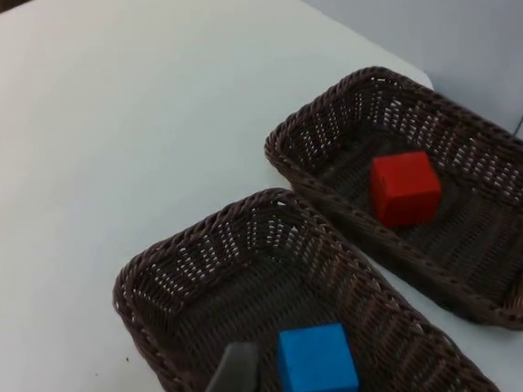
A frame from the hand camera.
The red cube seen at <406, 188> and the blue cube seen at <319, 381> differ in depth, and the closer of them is the blue cube.
